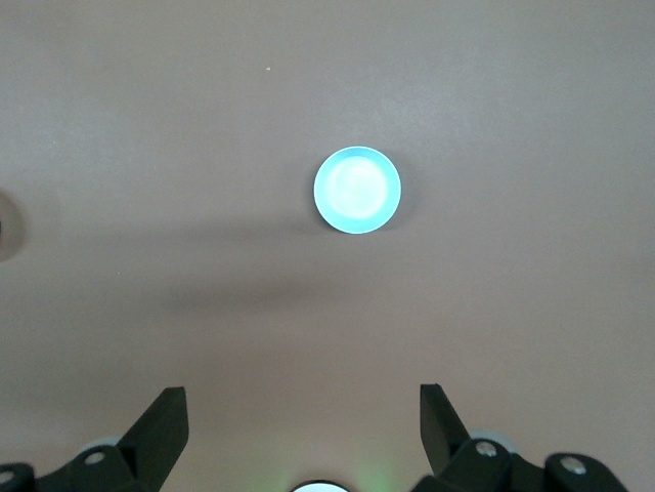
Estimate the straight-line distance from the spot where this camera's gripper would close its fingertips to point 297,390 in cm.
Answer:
53.7

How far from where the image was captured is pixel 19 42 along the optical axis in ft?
1.867

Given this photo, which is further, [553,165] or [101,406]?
[101,406]

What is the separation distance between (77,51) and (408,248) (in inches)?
22.31

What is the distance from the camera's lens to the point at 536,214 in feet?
1.942

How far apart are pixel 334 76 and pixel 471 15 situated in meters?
0.204

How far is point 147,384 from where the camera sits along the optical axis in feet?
2.220

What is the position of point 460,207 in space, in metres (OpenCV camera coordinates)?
(0.195, -0.060, 0.595)

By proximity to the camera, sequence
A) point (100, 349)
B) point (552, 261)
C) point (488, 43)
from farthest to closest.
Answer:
1. point (100, 349)
2. point (552, 261)
3. point (488, 43)

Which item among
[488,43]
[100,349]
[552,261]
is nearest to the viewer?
[488,43]

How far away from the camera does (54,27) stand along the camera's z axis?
56.3cm

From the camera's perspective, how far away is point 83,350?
2.195 ft

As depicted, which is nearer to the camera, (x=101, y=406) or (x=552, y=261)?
(x=552, y=261)

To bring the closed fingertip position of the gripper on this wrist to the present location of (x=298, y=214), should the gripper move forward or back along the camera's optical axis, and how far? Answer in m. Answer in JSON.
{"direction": "forward", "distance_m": 0.443}

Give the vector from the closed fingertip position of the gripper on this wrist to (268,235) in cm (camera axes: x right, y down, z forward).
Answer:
(-8.4, -7.9, 45.2)

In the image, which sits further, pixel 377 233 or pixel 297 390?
pixel 297 390

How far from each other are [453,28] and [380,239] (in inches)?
12.32

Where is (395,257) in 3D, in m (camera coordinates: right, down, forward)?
(0.101, 0.016, 0.615)

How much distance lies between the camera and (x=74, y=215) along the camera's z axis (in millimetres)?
621

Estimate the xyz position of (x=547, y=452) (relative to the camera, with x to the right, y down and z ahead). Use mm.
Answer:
(373, 352, 674)

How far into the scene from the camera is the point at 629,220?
1.926 feet

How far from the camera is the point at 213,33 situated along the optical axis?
55.6 centimetres

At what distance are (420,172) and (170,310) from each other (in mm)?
453

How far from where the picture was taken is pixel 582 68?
0.547 m

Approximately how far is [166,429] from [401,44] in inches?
22.21

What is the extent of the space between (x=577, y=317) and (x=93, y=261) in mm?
780

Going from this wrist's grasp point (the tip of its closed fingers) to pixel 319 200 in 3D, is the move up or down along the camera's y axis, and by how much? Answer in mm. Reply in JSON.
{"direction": "up", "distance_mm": 129}
